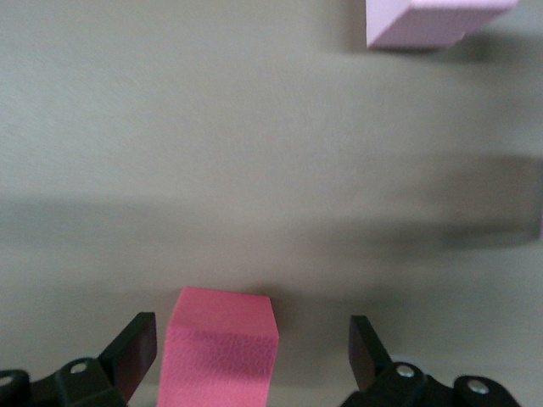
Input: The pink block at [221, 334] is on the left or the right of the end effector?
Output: left
